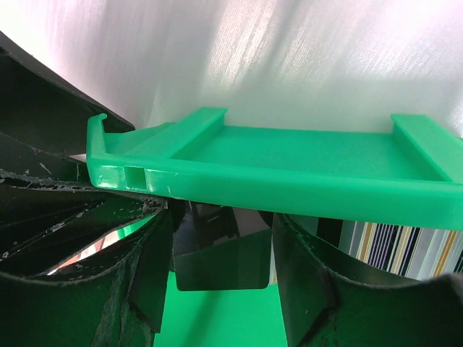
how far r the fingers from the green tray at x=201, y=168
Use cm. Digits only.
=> 7
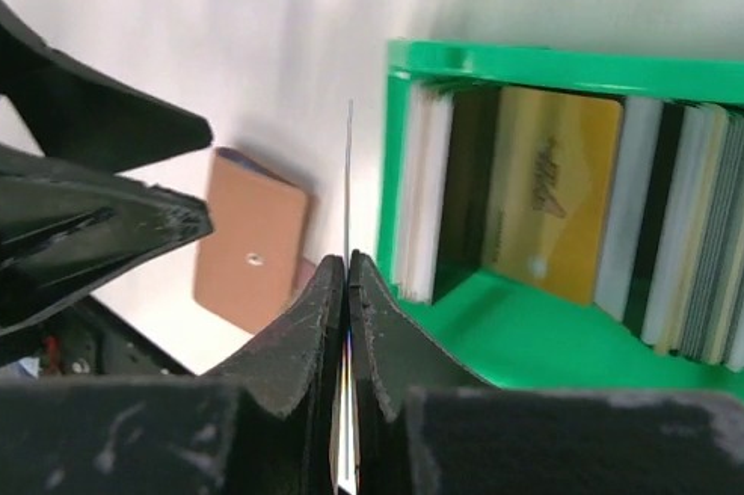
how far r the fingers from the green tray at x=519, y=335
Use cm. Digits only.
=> 11
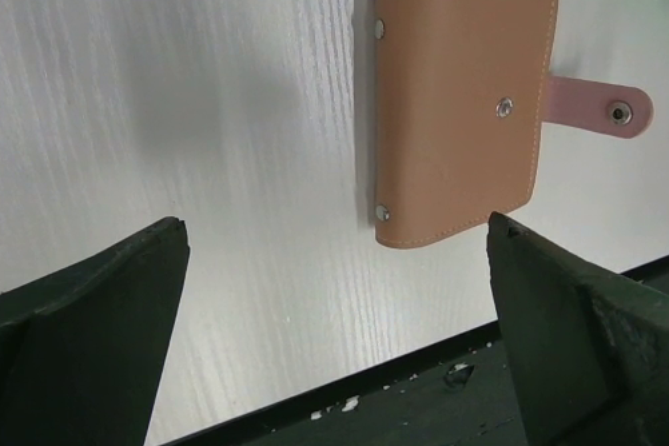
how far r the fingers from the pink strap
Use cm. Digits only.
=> 14
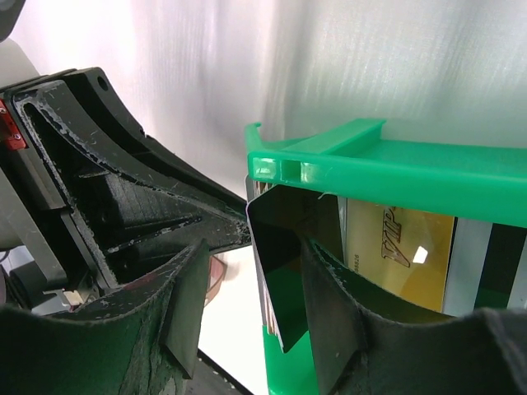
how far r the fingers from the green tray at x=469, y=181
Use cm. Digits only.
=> 9
